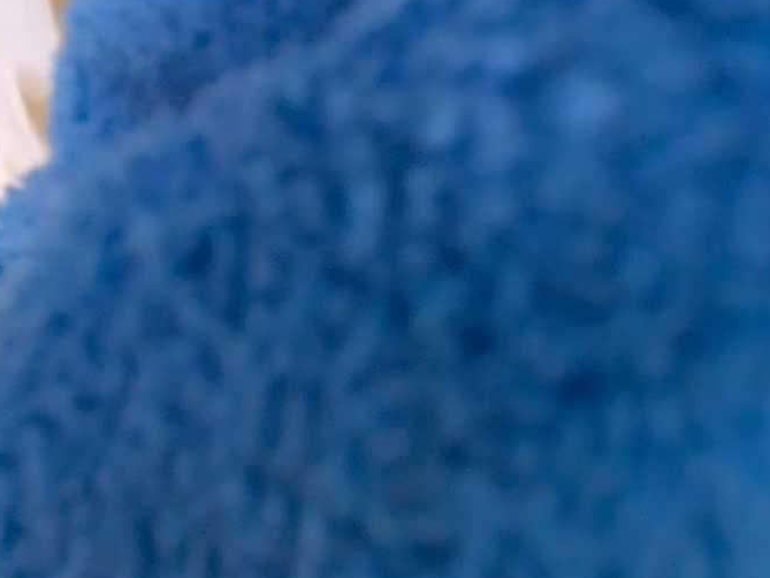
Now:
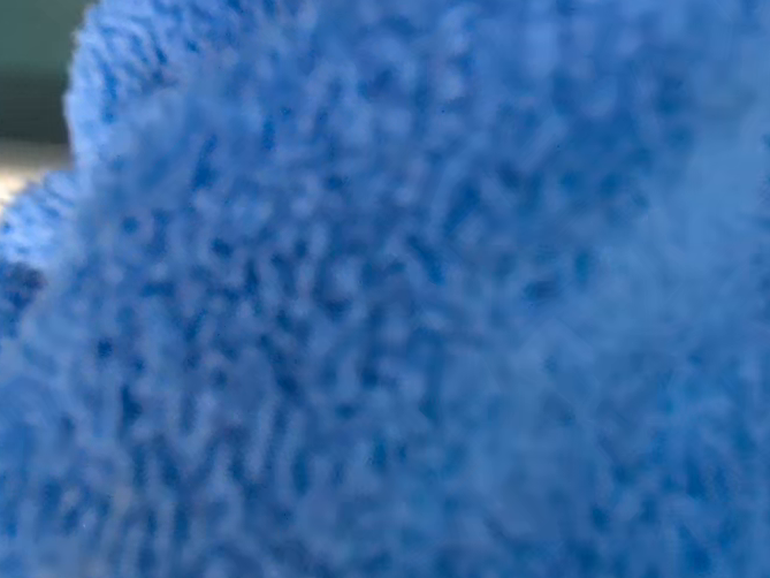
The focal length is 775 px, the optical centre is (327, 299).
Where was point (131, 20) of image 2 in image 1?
moved
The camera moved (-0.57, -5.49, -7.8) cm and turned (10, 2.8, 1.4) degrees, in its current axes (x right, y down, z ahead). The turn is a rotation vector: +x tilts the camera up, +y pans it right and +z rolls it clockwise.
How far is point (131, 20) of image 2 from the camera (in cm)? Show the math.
Same point in image 1: it moved, so can't triangulate
Depth ≈ 6.8 cm
